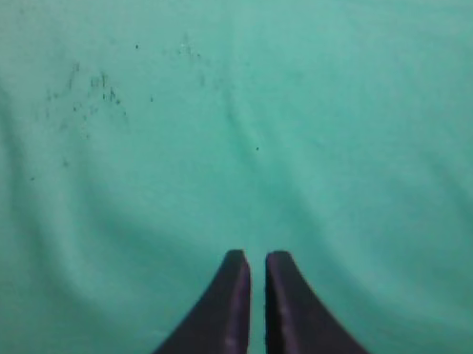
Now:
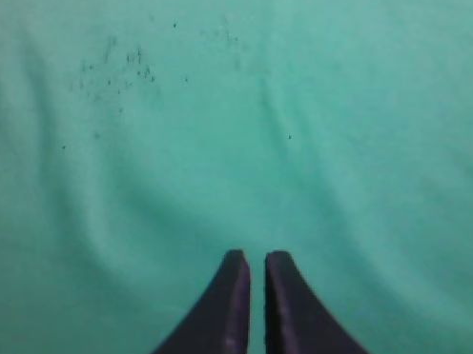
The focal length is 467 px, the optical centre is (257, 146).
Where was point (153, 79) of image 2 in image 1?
[118, 102]
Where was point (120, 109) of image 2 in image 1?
[87, 135]
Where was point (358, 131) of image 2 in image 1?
[324, 137]
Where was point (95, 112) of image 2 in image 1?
[62, 140]
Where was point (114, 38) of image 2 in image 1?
[77, 65]
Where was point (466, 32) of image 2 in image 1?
[424, 31]
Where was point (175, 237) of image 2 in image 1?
[150, 259]
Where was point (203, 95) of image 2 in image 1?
[169, 114]
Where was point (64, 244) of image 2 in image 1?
[38, 275]
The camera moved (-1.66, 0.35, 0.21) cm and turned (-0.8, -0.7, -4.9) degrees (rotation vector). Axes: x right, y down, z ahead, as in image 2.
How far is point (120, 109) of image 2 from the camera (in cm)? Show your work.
Same point in image 1: (87, 135)
Lens distortion: small
Without the rotation = (87, 135) rotated by (0.8, 0.7, 4.9) degrees = (95, 114)
Parallax in x = 95 - 120 = -25 px
Pixels from centre = 95 - 257 = -162 px
Depth = (focal length × move right - pixels from centre × move ahead) / parallax = (467 × (-1.66) - (-162) × 0.21) / (-25) = (-775.22 - (-34.02)) / (-25) = -741.2 / (-25) = 29.6 cm
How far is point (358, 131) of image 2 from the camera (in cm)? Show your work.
Same point in image 1: (324, 137)
Lens distortion: small
Without the rotation = (324, 137) rotated by (0.8, 0.7, 4.9) degrees = (331, 136)
Parallax in x = 331 - 358 = -27 px
Pixels from centre = 331 - 257 = 74 px
Depth = (focal length × move right - pixels from centre × move ahead) / parallax = (467 × (-1.66) - 74 × 0.21) / (-27) = (-775.22 - 15.54) / (-27) = -790.76 / (-27) = 29.3 cm
